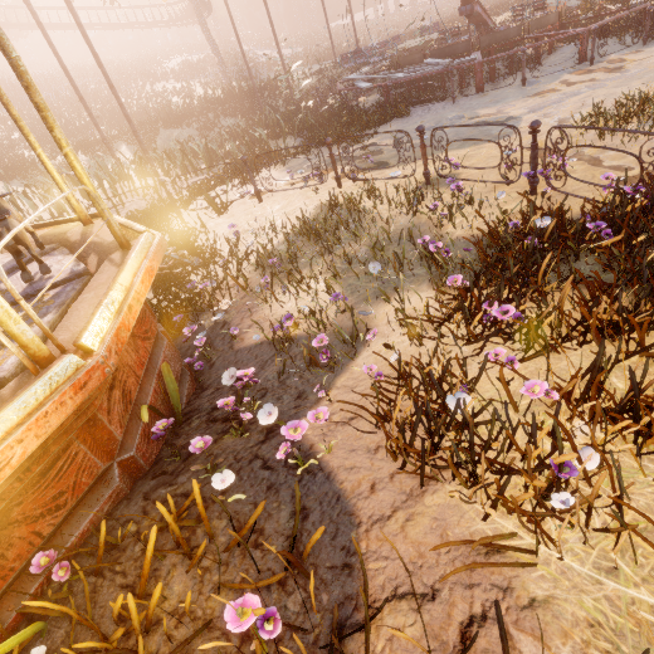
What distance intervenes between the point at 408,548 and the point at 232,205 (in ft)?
29.8

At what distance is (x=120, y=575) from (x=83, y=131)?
31320 millimetres

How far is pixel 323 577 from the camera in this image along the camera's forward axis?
6.98ft

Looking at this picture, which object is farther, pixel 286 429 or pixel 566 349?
pixel 566 349

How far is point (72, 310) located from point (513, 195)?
18.3 ft

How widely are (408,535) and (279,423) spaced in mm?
1500

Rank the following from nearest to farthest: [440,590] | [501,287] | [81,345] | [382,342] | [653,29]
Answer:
[440,590] → [81,345] → [501,287] → [382,342] → [653,29]

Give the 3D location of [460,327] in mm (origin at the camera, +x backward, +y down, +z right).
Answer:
(-3920, 6, 1330)

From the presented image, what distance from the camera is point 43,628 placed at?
211cm

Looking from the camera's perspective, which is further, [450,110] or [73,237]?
[450,110]

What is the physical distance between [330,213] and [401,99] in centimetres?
802

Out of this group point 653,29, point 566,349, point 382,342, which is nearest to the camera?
point 566,349

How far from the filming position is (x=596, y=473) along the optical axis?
2.06 meters

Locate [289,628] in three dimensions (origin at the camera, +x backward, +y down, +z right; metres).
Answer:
(-1.95, 1.46, -0.18)

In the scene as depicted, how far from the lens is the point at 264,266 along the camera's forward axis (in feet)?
22.6

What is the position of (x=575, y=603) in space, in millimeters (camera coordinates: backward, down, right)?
(-1568, 1111, 1001)

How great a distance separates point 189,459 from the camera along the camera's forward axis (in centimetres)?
326

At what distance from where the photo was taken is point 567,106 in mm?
8710

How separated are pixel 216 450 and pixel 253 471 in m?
0.47

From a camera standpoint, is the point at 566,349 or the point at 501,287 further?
the point at 501,287

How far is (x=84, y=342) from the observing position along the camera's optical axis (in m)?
2.45

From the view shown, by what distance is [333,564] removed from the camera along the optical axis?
2.18 metres

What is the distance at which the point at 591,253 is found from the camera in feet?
13.2
